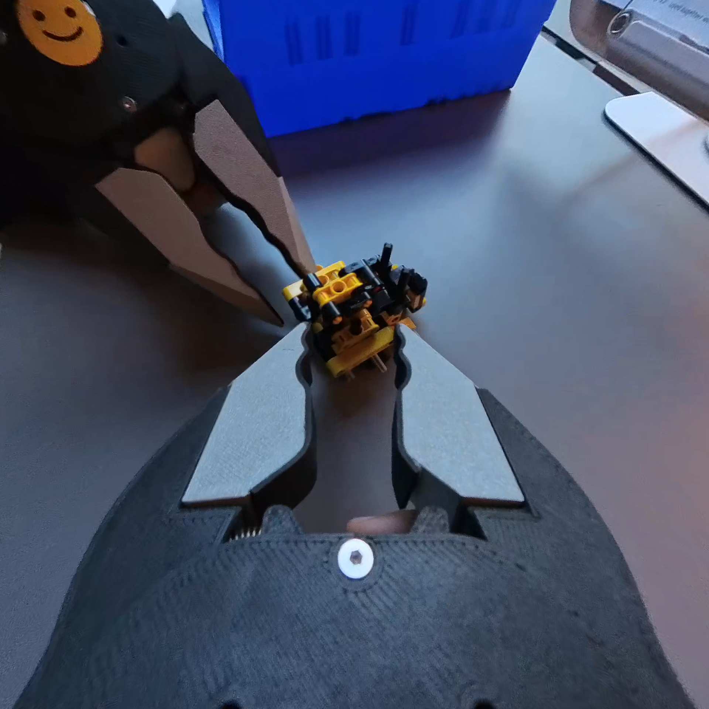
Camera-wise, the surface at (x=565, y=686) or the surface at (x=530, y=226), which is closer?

surface at (x=565, y=686)

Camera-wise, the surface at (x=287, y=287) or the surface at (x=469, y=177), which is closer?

surface at (x=287, y=287)

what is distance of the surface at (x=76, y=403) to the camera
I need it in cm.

17.2

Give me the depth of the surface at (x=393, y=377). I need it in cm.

17.8

